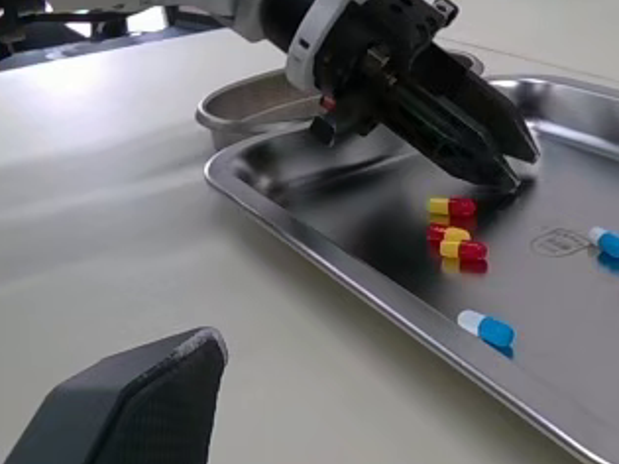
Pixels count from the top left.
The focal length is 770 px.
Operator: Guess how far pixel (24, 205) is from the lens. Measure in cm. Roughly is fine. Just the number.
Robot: 42
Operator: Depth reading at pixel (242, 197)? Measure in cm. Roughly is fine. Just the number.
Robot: 32
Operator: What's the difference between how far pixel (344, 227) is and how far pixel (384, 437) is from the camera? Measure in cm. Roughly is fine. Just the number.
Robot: 13
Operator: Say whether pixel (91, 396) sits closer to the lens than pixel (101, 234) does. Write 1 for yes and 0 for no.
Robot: 1
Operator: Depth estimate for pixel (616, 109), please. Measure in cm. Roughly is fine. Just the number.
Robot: 37
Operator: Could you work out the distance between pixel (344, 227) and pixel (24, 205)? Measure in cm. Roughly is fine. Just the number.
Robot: 18
